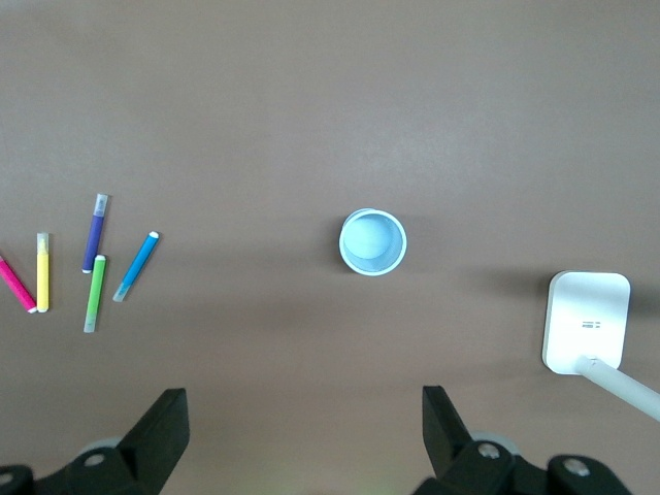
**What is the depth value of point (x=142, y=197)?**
63.9cm.

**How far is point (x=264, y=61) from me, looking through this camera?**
60.7cm.

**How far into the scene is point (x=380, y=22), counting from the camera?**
59.5cm.

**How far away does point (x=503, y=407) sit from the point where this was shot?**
66.7cm.

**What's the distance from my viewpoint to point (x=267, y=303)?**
65.6cm.

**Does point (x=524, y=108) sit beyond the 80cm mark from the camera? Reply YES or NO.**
NO.

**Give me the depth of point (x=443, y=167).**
62.0cm.

